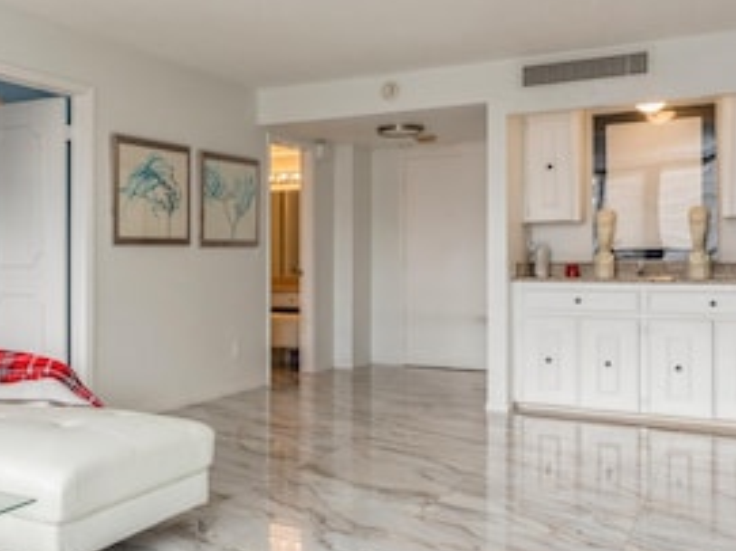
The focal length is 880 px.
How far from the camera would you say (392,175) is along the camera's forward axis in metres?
8.48

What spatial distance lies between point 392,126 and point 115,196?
256cm

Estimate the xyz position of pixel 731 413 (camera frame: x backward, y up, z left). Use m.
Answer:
(-5.64, -0.80, -2.06)

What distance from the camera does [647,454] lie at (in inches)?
195

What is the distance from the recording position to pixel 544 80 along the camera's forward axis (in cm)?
575

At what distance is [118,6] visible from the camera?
14.2 ft

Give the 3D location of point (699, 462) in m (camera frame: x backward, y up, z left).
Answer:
(-4.82, -0.93, -1.60)

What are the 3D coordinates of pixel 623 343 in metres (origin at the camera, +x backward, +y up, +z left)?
(-5.86, -0.41, -1.53)

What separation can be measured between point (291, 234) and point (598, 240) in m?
3.22

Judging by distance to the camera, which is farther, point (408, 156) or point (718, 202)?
point (408, 156)

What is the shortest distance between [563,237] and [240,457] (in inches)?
126

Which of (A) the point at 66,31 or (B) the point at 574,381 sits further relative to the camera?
(B) the point at 574,381

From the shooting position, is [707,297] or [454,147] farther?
[454,147]

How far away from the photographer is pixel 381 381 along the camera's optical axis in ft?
24.1

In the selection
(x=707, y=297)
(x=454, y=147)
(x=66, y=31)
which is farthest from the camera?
(x=454, y=147)

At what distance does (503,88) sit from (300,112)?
58.0 inches

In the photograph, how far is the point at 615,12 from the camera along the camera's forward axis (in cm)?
491

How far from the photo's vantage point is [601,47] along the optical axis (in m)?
5.70

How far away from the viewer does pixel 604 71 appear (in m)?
5.63

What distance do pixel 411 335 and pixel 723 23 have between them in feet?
13.1

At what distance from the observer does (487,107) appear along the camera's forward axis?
239 inches

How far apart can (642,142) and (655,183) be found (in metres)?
0.30

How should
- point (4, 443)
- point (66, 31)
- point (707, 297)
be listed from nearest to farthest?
point (4, 443), point (66, 31), point (707, 297)
